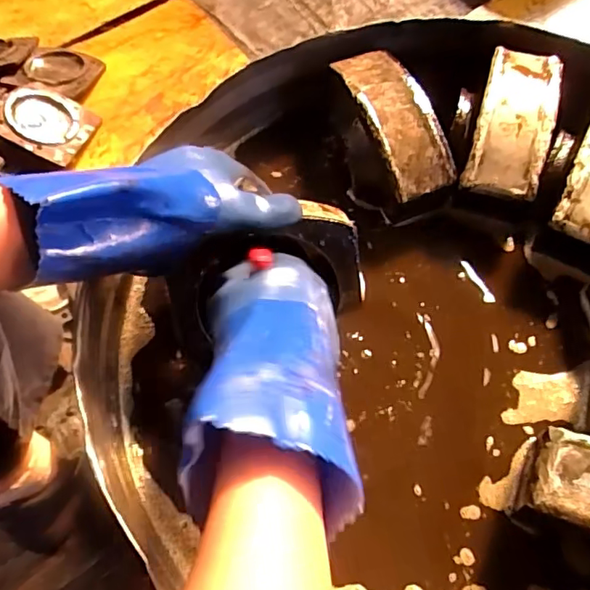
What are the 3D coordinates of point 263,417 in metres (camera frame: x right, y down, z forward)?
(-0.014, 0.054, 0.242)

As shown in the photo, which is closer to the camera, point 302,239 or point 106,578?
point 302,239

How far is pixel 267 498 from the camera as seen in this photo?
0.776ft

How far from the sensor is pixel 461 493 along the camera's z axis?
15.79 inches

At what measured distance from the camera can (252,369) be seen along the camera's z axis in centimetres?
26.3

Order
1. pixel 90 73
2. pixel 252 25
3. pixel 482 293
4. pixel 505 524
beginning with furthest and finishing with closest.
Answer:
pixel 252 25 → pixel 90 73 → pixel 482 293 → pixel 505 524

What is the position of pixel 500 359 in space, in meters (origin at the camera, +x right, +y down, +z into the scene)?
(0.167, 0.052, 0.444)

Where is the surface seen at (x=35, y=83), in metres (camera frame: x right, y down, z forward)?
(-0.456, -0.371, 0.959)

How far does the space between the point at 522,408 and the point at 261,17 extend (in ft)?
3.284

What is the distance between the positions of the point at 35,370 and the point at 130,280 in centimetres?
16.6

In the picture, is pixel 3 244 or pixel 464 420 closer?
pixel 3 244

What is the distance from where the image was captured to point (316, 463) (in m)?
0.246

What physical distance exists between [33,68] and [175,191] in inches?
33.10

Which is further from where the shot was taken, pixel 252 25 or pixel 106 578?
pixel 252 25

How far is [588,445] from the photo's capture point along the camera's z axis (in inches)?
14.20

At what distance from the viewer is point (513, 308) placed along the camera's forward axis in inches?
18.36

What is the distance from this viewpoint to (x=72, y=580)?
0.646 m

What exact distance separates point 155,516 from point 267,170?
1.037 ft

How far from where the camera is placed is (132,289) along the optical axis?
47.4cm

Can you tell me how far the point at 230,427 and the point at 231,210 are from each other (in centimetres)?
18.2

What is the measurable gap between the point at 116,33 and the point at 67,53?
0.335ft

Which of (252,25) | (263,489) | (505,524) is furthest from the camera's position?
(252,25)

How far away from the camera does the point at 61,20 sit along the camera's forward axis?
1.091m
